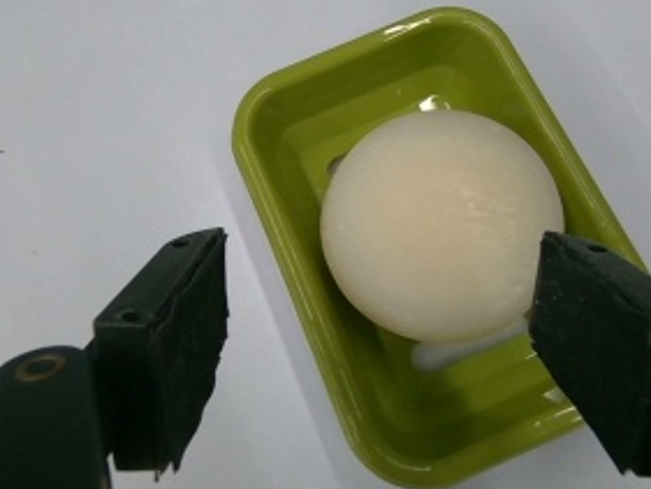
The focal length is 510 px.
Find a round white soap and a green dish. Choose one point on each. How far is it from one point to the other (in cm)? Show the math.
Round white soap: at (441, 207), depth ≈ 13.5 cm
Green dish: at (434, 425), depth ≈ 14.9 cm
Gap in the image plane ≈ 6.4 cm
Depth gap = 14.9 − 13.5 = 1.4 cm
Straight-line distance = √(gap in the image plane² + depth gap²) = √(6.4² + 1.4²) = 6.6 cm
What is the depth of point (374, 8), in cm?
20.5
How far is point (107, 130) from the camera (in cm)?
20.1
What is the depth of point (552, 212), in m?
0.13
